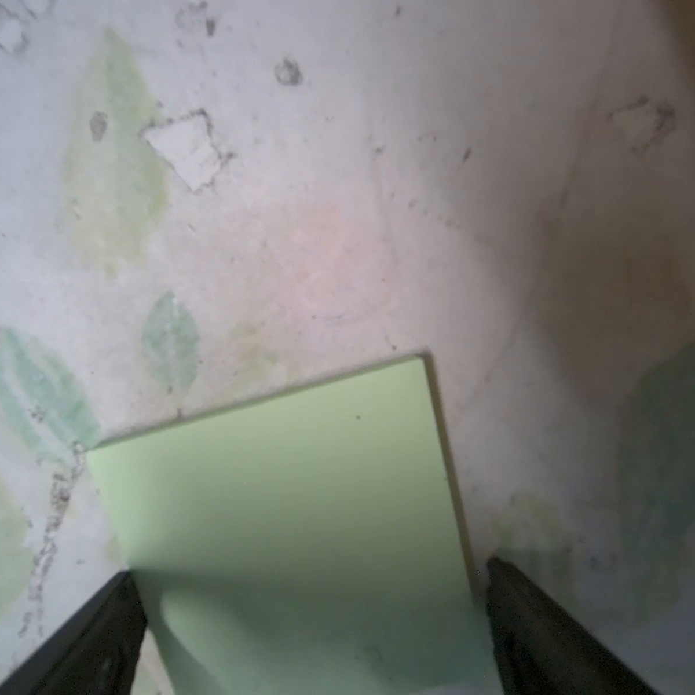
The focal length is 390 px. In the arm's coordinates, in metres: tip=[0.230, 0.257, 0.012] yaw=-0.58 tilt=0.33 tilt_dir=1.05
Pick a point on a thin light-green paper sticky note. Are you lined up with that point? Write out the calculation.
Thin light-green paper sticky note: at (281, 505)
Going straight down, the gripper lands at: (324, 582)
Offset right in the picture ≈ -0.011 m
Offset up in the picture ≈ 0.018 m
Picture right, in the arm's axes = (cos(yaw), sin(yaw)) = (cos(-0.58), sin(-0.58)) = (0.836, -0.548)
Picture up, in the arm's axes = (-sin(yaw), cos(yaw)) = (0.548, 0.836)
Move = offset right · picture right + offset up · picture up = -0.011 · (0.836, -0.548) + 0.018 · (0.548, 0.836) = (0.001, 0.021) m
New position = tip + move = (0.230, 0.257) + (0.001, 0.021) = (0.231, 0.278) m
Distance to move = √(0.001² + 0.021²) = 0.021 m
Lined up (within 0.02 m)? 0.021 ≥ 0.02, so no
